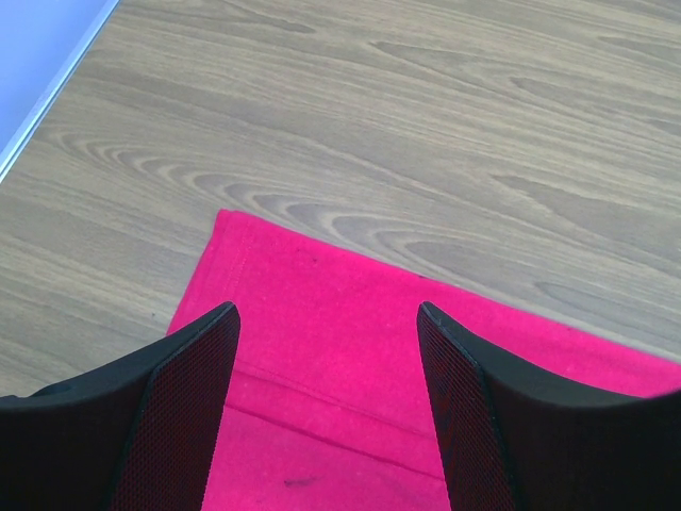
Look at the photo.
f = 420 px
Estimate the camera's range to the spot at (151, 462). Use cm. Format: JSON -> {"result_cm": 8.3}
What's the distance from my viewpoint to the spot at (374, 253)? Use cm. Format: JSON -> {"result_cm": 30.3}
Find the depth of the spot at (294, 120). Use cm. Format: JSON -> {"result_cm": 33.5}
